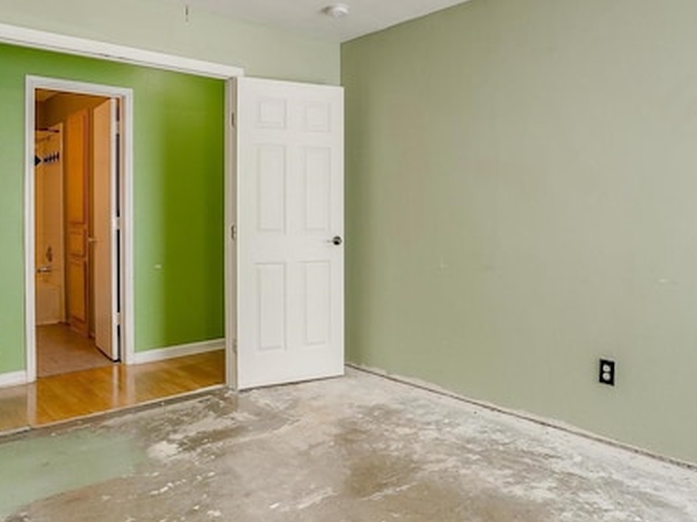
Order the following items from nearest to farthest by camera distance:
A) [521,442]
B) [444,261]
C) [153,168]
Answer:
[521,442] → [444,261] → [153,168]

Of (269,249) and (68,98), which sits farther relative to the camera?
(68,98)

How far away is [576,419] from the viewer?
3041 mm

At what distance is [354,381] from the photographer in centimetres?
402

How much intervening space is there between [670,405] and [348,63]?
2.99 meters

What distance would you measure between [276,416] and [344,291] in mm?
1194

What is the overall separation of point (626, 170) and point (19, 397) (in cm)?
370

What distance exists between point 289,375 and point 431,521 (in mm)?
1829

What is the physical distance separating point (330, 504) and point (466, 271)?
163 centimetres

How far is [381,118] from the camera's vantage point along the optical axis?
3992 millimetres

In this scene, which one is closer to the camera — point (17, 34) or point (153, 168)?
point (17, 34)

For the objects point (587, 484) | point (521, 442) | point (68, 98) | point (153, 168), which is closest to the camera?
point (587, 484)

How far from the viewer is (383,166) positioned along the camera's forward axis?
13.2ft

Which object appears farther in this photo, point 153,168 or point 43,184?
point 43,184

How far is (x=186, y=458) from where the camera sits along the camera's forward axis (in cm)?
284

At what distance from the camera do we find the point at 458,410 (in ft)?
11.3

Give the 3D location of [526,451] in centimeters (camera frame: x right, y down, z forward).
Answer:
(86, 91, 287)

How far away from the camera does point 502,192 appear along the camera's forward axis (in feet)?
10.8

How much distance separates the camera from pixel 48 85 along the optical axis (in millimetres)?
4071

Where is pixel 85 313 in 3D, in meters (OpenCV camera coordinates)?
(-2.35, 0.46, 5.43)

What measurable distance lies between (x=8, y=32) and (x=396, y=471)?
2781mm

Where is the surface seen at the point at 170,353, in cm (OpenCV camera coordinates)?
(-138, 71, 472)

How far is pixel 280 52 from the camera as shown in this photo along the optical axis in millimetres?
3956
